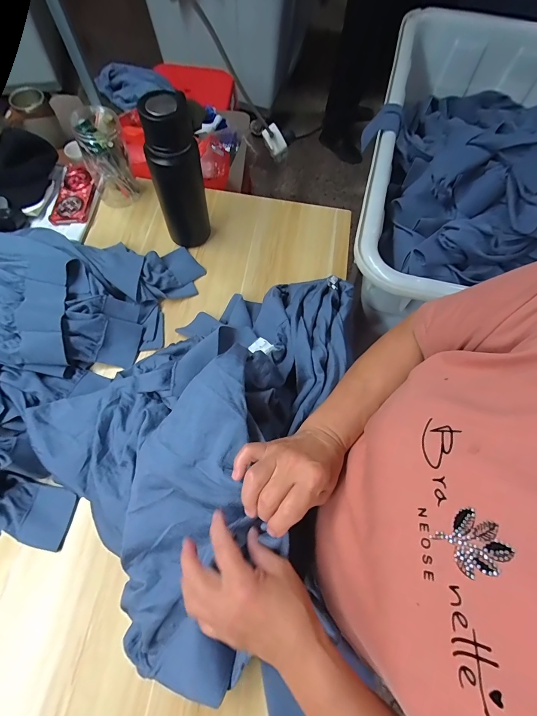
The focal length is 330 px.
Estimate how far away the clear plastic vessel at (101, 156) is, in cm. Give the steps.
Edge pixels: (89, 106), (120, 207)
Real span ≈ 20.6 cm
Apparent span = √((120 − 89)² + (207 − 106)²) = 106 px
Depth = focal length × real span / apparent span = 330 × 20.6 / 106 = 64.1 cm
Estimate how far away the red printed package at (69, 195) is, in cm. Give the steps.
Edge pixels: (82, 164), (61, 225)
Real span ≈ 13.3 cm
Apparent span = √((82 − 61)² + (225 − 164)²) = 65 px
Depth = focal length × real span / apparent span = 330 × 13.3 / 65 = 67.5 cm
